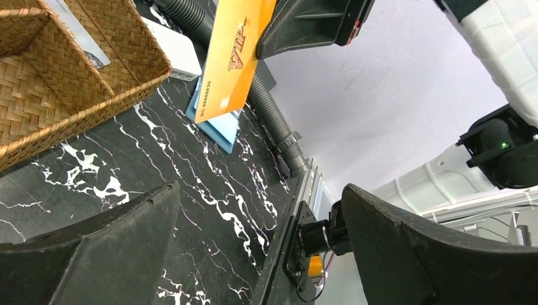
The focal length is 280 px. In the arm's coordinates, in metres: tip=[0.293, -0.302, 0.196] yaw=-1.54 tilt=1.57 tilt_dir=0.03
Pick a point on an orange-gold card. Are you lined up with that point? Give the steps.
Orange-gold card: pixel (243, 16)
Going straight down, the gripper lands at: (82, 254)
Error right in the image ≈ -0.051 m (measured in the arm's xy plane; from this camera angle, the point appears right of the landing spot)
Error up in the image ≈ 0.083 m
Image right, in the arm's axes = (cos(yaw), sin(yaw)) = (cos(-1.54), sin(-1.54)) = (0.031, -1.000)
Image up, in the arm's axes = (-sin(yaw), cos(yaw)) = (1.000, 0.031)
Move = error right × image right + error up × image up = -0.051 × (0.031, -1.000) + 0.083 × (1.000, 0.031) = (0.081, 0.054) m
New position = tip + move = (0.293, -0.302) + (0.081, 0.054) = (0.374, -0.248) m
Distance to move = √(0.081² + 0.054²) = 0.097 m
Lined up (within 0.02 m)? 0.097 ≥ 0.02, so no
